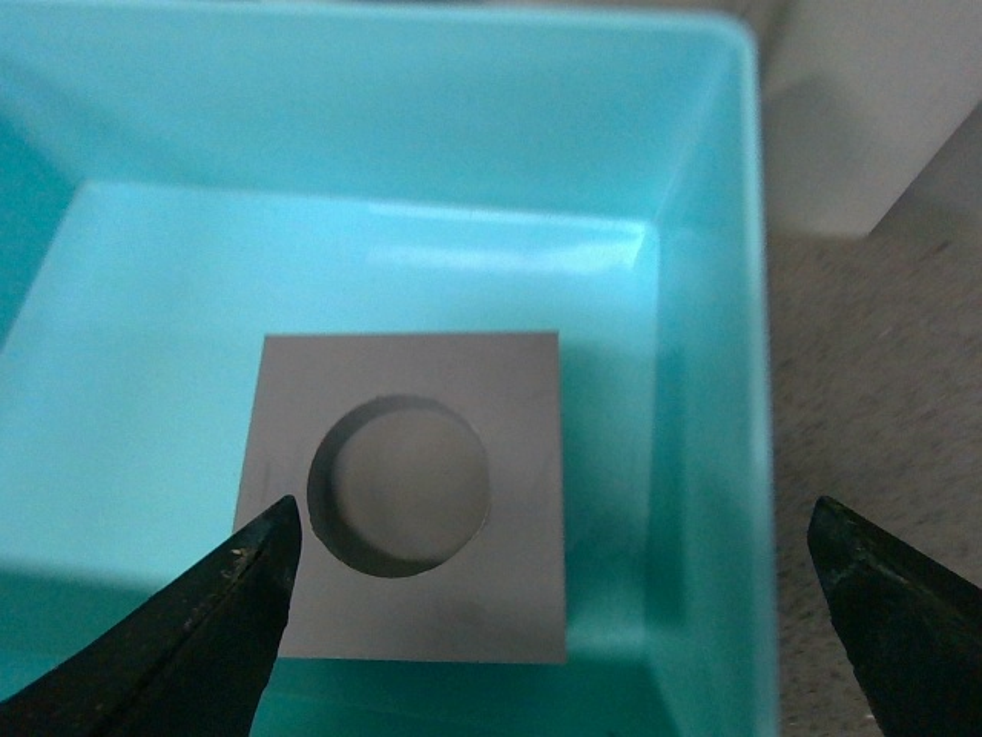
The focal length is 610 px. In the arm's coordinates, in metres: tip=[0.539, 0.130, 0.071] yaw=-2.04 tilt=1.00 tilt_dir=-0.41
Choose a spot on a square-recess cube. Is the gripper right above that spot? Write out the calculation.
Square-recess cube: pixel (415, 449)
Going straight down, the gripper lands at: (542, 574)
Offset right in the image ≈ -0.037 m
Offset up in the image ≈ 0.036 m
Image right, in the arm's axes = (cos(yaw), sin(yaw)) = (cos(-2.04), sin(-2.04)) = (-0.452, -0.892)
Image up, in the arm's axes = (-sin(yaw), cos(yaw)) = (0.892, -0.452)
Move = offset right * image right + offset up * image up = -0.037 * (-0.452, -0.892) + 0.036 * (0.892, -0.452) = (0.049, 0.017) m
Target = tip + move = (0.539, 0.130) + (0.049, 0.017) = (0.588, 0.147) m
Length of the move = sqrt(0.049^2 + 0.017^2) = 0.052 m
Lined up (within 0.02 m)? 0.052 >= 0.02, so no
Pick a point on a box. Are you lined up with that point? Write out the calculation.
Box: pixel (230, 172)
Going straight down, the gripper lands at: (542, 574)
Offset right in the image ≈ -0.146 m
Offset up in the image ≈ 0.192 m
Image right, in the arm's axes = (cos(yaw), sin(yaw)) = (cos(-2.04), sin(-2.04)) = (-0.452, -0.892)
Image up, in the arm's axes = (-sin(yaw), cos(yaw)) = (0.892, -0.452)
Move = offset right * image right + offset up * image up = -0.146 * (-0.452, -0.892) + 0.192 * (0.892, -0.452) = (0.237, 0.043) m
Target = tip + move = (0.539, 0.130) + (0.237, 0.043) = (0.776, 0.173) m
Length of the move = sqrt(0.237^2 + 0.043^2) = 0.241 m
Lined up (within 0.02 m)? 0.241 >= 0.02, so no
